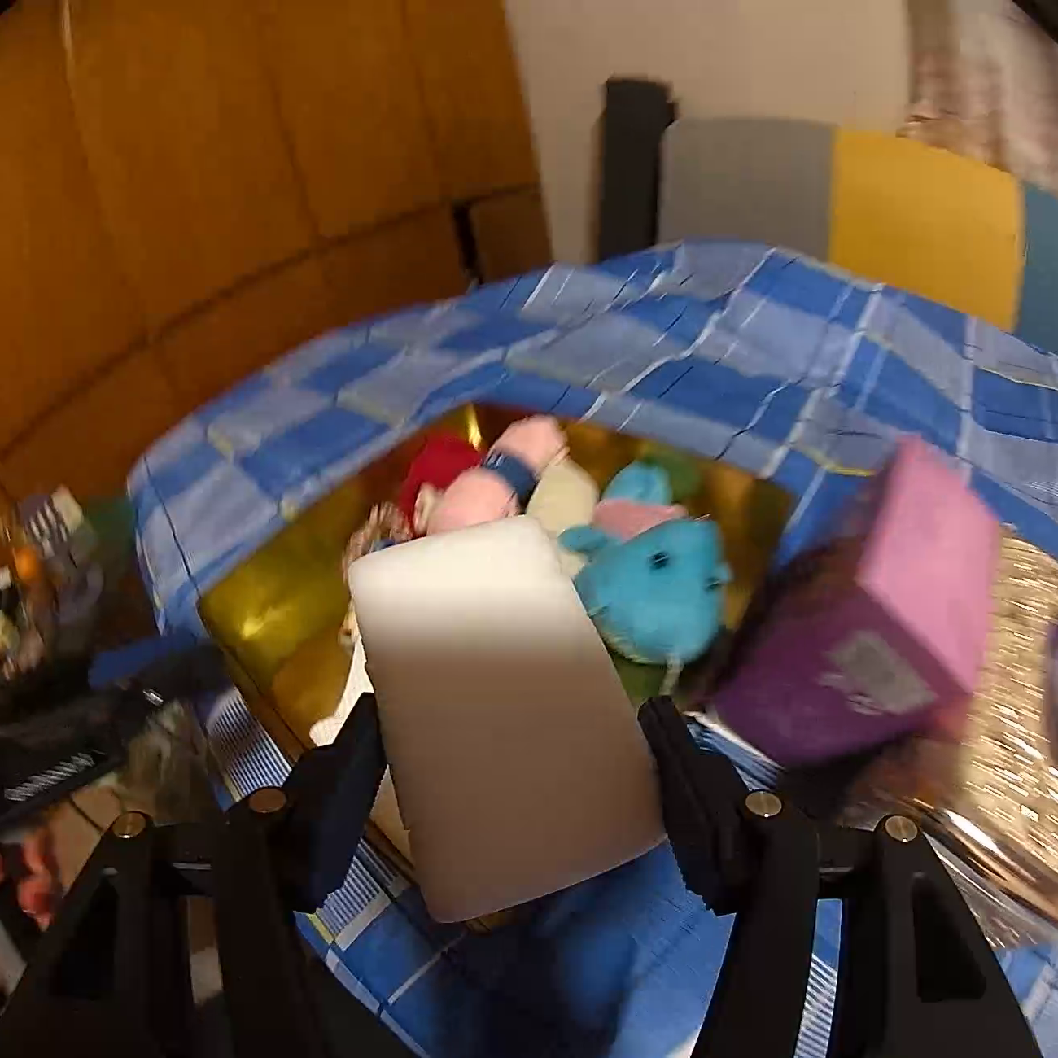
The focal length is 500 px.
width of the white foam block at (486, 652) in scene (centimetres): 6
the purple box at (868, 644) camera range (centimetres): 12
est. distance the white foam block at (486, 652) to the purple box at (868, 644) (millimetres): 114
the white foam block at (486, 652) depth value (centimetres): 12
